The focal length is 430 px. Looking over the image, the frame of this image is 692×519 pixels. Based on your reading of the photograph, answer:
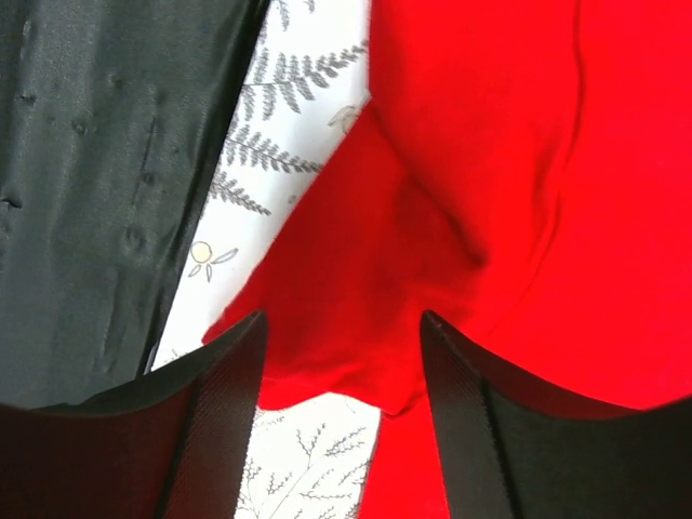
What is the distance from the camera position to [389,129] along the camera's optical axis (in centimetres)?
13.3

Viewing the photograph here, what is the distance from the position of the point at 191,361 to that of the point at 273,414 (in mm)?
103

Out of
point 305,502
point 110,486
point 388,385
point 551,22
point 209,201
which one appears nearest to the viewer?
point 110,486

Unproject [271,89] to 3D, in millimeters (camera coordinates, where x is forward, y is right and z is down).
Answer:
(139, -24, -57)

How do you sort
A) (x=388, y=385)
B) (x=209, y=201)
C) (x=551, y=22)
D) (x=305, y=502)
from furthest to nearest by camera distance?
(x=305, y=502) > (x=388, y=385) > (x=209, y=201) > (x=551, y=22)

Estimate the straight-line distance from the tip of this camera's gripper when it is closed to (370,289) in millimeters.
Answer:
17

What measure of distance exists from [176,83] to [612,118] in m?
0.143

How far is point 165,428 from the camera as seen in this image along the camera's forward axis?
66 mm

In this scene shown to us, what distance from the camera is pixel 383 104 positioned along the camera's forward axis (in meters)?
0.129

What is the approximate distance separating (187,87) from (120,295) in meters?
0.085

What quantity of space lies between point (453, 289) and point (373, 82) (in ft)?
0.244

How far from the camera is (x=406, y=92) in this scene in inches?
5.05

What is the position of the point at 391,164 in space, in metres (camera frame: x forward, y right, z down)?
(0.141, 0.015, -0.033)

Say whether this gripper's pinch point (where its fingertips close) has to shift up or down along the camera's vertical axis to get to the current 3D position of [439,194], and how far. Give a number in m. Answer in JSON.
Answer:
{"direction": "up", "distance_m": 0.042}

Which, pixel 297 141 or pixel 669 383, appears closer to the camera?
pixel 297 141

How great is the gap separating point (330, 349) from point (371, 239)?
46 millimetres

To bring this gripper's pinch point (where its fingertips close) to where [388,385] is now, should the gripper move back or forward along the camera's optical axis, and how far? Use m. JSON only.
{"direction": "forward", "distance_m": 0.024}

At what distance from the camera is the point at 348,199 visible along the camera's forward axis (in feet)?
0.478

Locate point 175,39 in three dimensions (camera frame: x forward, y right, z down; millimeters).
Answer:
(133, -54, -71)

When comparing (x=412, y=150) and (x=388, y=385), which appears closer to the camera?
(x=412, y=150)

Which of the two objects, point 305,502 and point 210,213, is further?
point 305,502

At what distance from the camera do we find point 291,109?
14.1 cm

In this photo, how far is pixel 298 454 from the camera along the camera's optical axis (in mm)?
197

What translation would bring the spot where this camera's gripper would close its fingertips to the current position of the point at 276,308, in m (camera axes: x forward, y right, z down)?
(0.007, -0.024, -0.003)

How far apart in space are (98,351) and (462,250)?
0.152m

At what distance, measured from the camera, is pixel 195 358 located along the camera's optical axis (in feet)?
0.323

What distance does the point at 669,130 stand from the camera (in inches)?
5.50
